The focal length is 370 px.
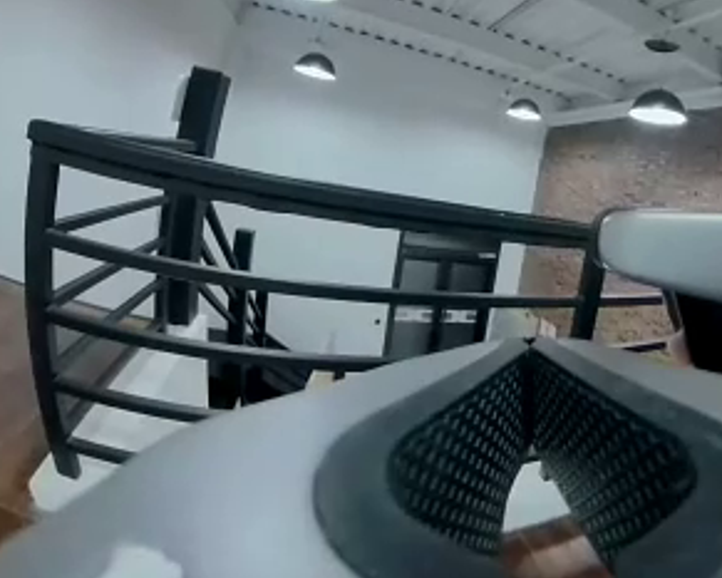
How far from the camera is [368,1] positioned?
3.503 metres

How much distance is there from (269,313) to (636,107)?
18.487ft

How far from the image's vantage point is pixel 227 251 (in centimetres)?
287.0

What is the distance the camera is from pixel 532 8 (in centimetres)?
278.9

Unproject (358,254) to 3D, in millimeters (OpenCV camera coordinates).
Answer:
(-47, -533, 6134)

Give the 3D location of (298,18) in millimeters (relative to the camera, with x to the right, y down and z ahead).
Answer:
(-1240, -3844, 4910)

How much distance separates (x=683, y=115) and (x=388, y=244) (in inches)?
186.98

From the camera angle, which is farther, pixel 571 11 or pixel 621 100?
pixel 621 100

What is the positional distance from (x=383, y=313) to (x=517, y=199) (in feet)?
10.139

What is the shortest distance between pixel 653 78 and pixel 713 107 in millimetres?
1257

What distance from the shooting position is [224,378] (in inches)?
152.68

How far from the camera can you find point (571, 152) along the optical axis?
17.077 feet

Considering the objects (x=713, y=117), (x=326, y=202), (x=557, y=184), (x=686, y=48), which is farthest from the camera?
(x=557, y=184)

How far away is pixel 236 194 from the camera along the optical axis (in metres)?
0.809

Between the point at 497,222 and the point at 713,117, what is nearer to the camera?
the point at 497,222

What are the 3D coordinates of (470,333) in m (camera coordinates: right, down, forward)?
(2.063, 0.942, 7.437)

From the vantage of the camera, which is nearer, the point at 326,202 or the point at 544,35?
the point at 326,202

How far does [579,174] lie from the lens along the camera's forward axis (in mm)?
5023

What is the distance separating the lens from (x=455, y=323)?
7.341m

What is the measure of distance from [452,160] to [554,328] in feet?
10.881

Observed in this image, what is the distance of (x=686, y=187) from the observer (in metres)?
3.014

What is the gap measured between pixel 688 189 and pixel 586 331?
144.31 inches

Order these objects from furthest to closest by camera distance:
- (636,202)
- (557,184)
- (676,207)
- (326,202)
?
1. (557,184)
2. (636,202)
3. (676,207)
4. (326,202)
